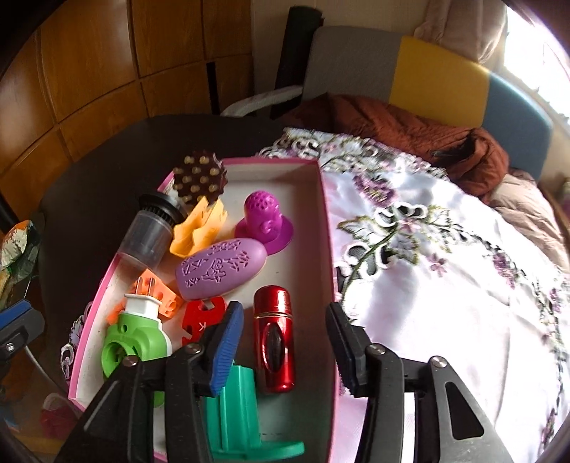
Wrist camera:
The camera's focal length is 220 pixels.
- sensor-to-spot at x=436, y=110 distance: 53 cm
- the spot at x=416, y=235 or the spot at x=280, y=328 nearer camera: the spot at x=280, y=328
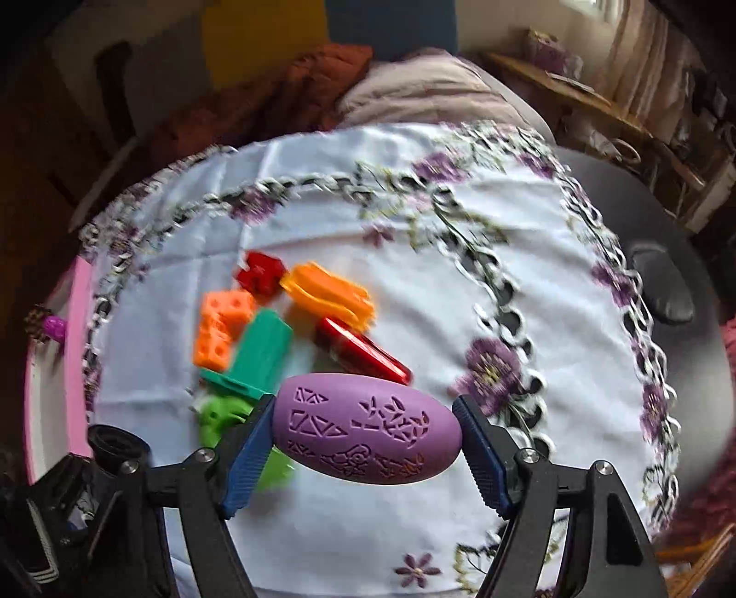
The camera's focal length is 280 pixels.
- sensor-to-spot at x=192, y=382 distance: 20 cm
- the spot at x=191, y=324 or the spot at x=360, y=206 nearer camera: the spot at x=191, y=324
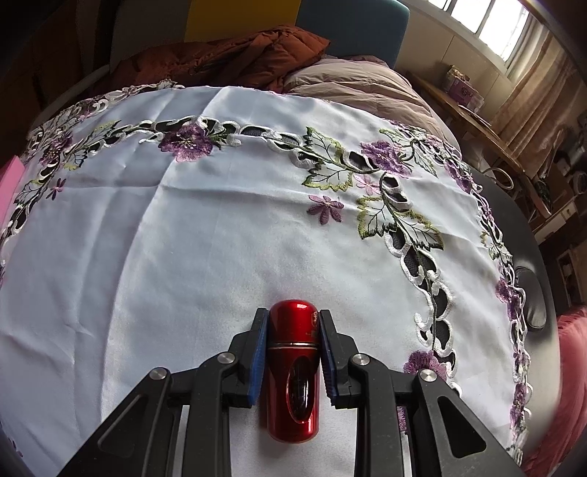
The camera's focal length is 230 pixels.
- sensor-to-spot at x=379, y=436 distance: 4 cm
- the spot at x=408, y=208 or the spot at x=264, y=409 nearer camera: the spot at x=264, y=409
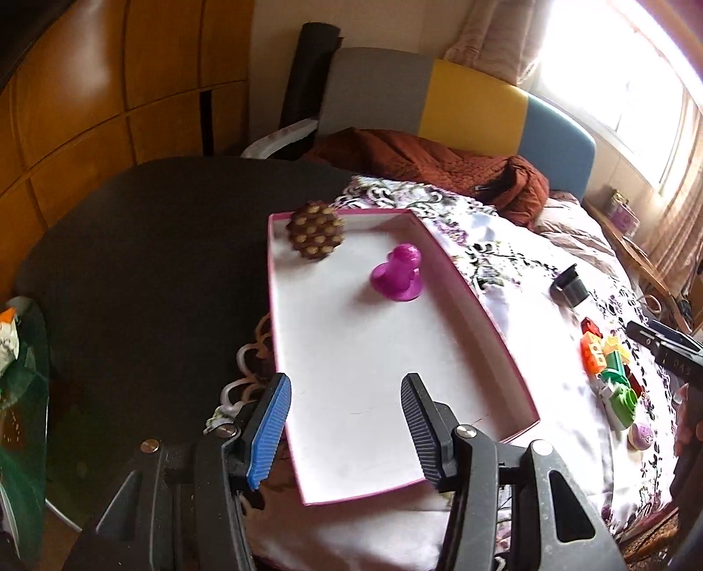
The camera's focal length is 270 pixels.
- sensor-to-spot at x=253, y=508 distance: 14 cm
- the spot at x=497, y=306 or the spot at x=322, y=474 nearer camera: the spot at x=322, y=474
